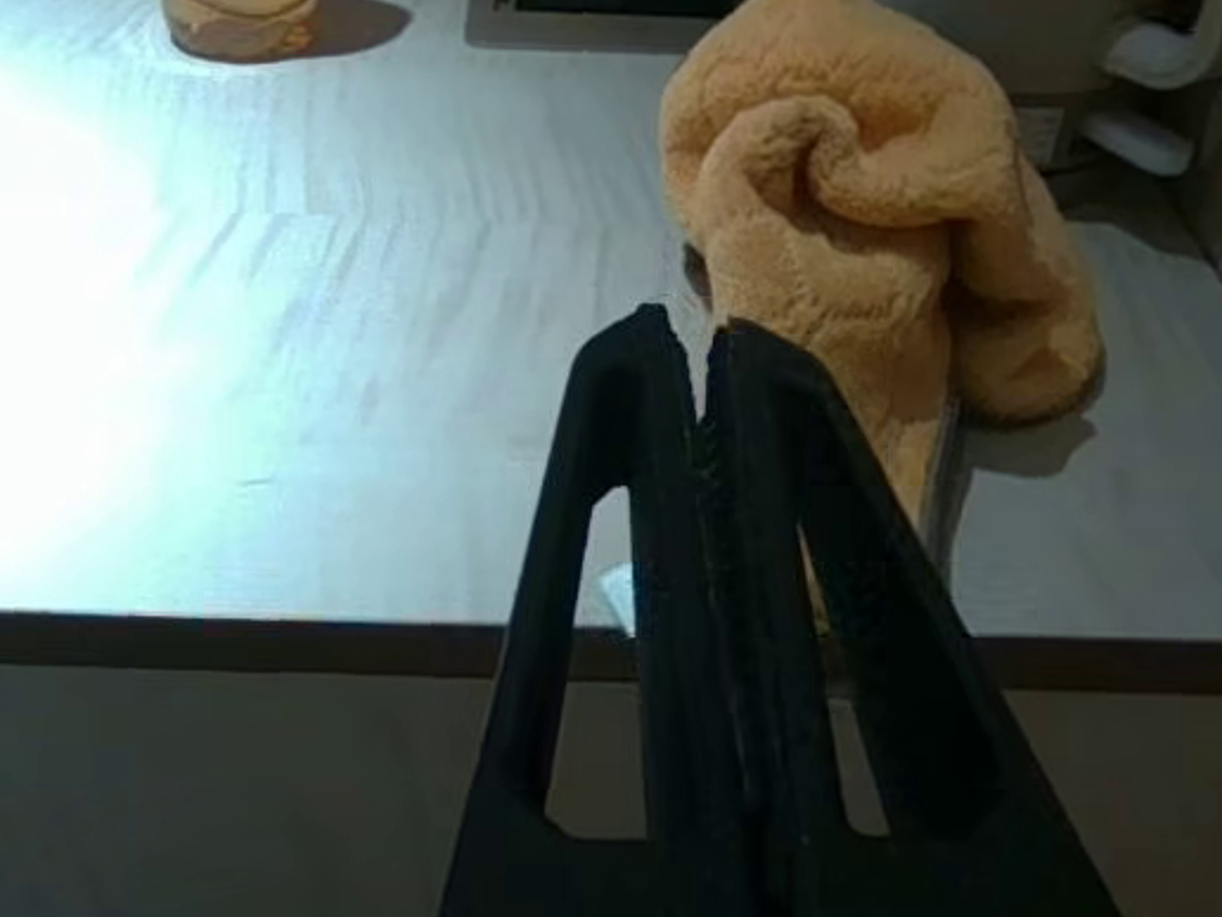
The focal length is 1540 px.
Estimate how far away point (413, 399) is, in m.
0.458
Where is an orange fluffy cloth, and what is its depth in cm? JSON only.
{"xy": [860, 207], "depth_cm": 40.5}
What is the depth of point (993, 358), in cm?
43.4
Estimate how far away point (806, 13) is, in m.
0.451
